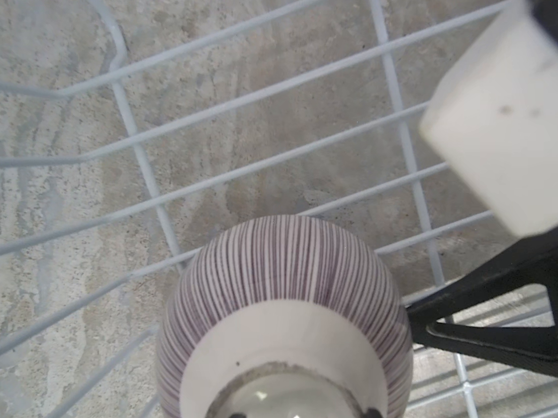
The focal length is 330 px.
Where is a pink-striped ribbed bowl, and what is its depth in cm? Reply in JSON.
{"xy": [286, 337], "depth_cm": 9.8}
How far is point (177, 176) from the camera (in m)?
0.166
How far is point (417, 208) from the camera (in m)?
0.173
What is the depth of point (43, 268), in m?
0.171
